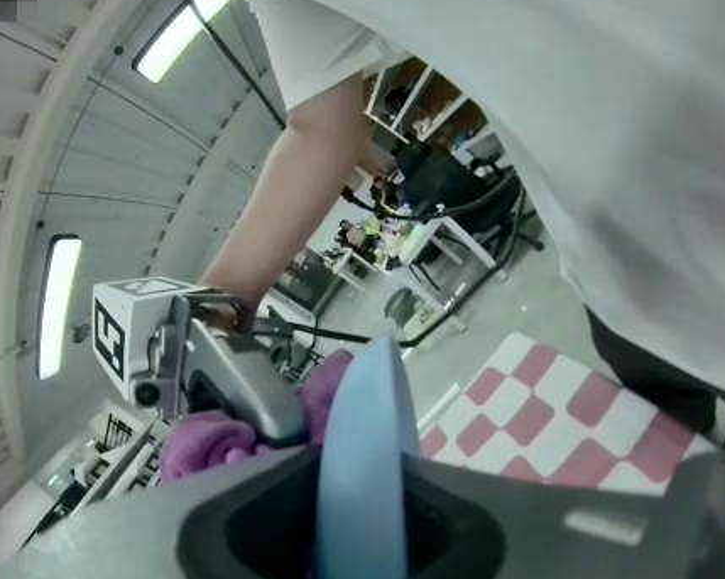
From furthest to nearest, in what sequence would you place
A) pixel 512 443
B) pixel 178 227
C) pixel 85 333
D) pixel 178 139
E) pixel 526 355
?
pixel 178 227
pixel 178 139
pixel 85 333
pixel 526 355
pixel 512 443

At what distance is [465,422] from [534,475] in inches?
7.87

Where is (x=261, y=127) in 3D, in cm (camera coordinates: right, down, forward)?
(-129.4, -225.4, 305.5)

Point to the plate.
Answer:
(360, 485)

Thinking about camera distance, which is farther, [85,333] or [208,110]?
[208,110]

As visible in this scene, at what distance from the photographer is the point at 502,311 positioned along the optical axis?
196.1 centimetres

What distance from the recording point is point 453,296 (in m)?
2.660

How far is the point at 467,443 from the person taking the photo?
468 mm

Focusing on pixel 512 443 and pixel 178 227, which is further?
pixel 178 227

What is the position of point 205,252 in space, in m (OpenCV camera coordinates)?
(-2.662, -0.707, 3.886)

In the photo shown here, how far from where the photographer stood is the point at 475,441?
0.454m

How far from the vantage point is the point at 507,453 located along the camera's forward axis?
38.4 centimetres

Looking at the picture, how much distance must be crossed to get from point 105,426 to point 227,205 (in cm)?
711.8

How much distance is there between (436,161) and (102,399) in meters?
4.891

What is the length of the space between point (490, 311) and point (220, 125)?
129.23 inches

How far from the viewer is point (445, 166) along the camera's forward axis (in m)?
2.232

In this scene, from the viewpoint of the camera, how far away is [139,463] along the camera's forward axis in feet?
5.561

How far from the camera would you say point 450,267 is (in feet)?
10.036

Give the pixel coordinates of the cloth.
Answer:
[213, 441]
